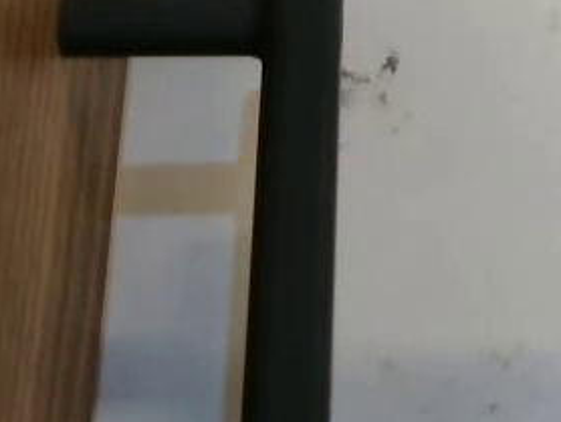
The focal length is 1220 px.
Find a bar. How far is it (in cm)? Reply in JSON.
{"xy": [291, 243], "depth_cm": 20.8}
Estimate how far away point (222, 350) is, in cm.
27.8
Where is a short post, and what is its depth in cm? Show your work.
Pixel: (152, 21)
Opposite edges: (59, 22), (259, 22)
Span in the image = 259 - 59 = 200 px
Physical span: about 3.9 cm
Distance = focal length * physical span / span in the image = 1220 * 3.9 / 200 = 23.8 cm
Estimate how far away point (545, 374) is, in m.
0.267
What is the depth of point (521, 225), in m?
0.281
